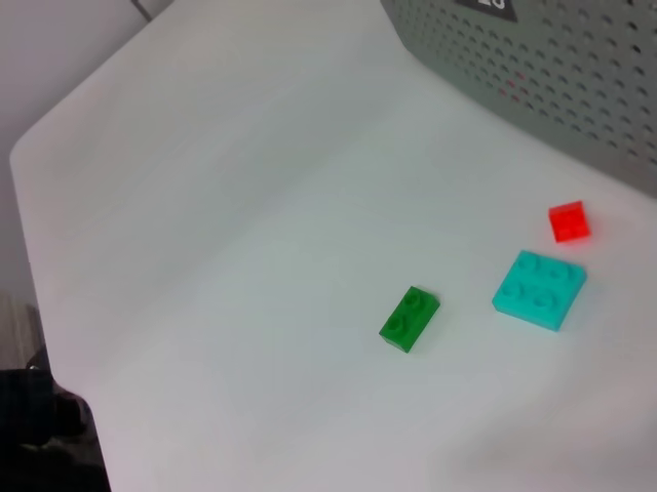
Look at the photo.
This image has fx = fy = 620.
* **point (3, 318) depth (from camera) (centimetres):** 187.5
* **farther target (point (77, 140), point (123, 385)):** point (77, 140)
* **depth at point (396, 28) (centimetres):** 41.3
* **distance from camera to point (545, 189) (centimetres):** 32.7
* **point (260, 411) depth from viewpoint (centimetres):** 34.2
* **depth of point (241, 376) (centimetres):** 36.1
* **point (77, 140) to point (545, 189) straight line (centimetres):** 49.0
